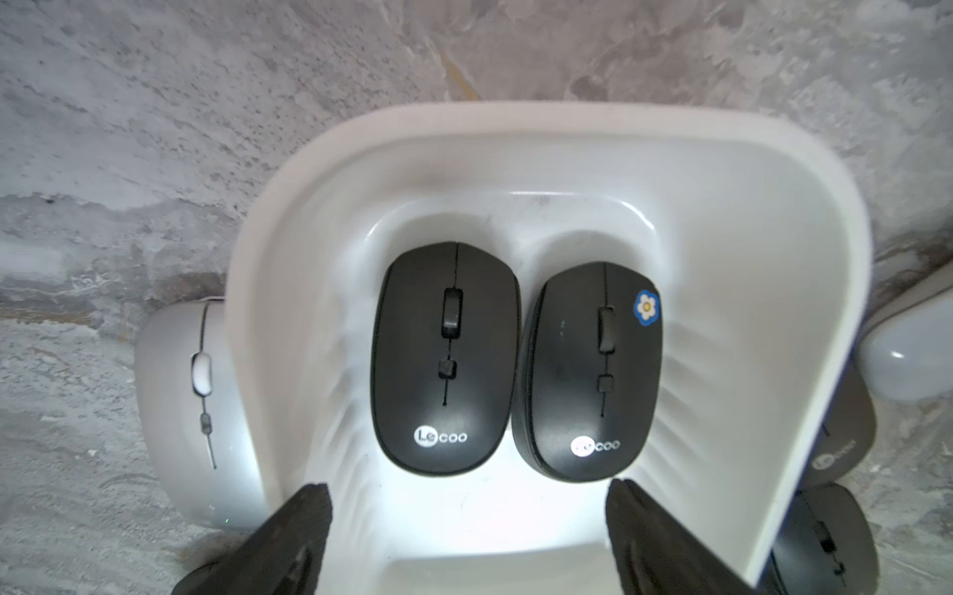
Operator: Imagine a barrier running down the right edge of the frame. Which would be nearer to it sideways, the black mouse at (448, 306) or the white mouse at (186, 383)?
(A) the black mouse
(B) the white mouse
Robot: A
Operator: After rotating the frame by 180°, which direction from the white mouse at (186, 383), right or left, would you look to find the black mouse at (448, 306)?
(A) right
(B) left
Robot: B
